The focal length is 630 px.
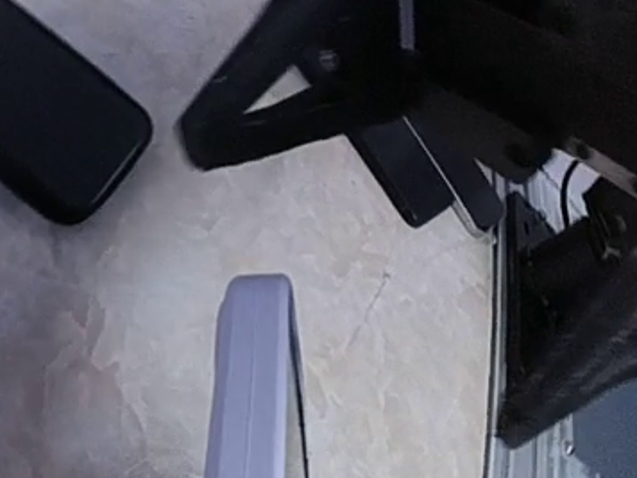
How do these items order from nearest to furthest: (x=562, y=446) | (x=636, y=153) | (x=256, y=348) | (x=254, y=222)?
(x=256, y=348), (x=636, y=153), (x=254, y=222), (x=562, y=446)

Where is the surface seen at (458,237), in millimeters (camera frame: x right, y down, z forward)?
(97, -1, 431)

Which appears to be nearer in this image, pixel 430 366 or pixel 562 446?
pixel 430 366

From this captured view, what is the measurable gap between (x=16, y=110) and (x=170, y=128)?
86mm

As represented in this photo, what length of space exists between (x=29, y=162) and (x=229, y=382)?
15.4 cm

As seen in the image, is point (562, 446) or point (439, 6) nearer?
point (439, 6)

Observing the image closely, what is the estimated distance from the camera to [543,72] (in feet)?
0.471

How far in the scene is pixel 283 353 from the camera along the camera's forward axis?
0.101m

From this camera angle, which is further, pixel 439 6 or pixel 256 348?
pixel 439 6

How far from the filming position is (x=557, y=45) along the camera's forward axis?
0.445ft

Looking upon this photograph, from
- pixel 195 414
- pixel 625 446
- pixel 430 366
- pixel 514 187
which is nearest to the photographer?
pixel 195 414

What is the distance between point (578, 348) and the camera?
0.102 m

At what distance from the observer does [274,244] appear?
0.298m

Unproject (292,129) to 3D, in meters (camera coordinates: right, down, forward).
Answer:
(-0.006, -0.026, 0.148)

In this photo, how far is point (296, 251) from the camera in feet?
1.010

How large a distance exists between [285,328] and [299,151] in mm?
257

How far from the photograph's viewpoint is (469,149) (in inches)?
6.95

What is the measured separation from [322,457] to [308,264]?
0.316ft

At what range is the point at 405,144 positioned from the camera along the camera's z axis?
1.411 ft

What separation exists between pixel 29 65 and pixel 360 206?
0.660ft

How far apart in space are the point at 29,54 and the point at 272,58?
0.151m

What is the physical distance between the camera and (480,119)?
166 mm

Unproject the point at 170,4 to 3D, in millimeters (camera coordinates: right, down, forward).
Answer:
(-84, -137, 345)
